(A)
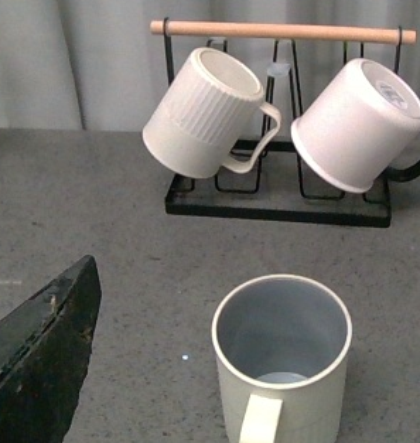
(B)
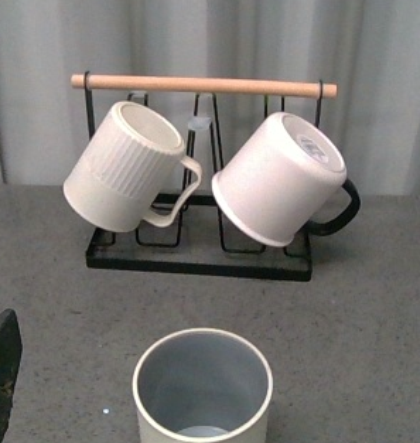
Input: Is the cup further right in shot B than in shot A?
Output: No
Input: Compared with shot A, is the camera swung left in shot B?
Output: No
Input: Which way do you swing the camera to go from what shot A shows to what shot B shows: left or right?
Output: Right
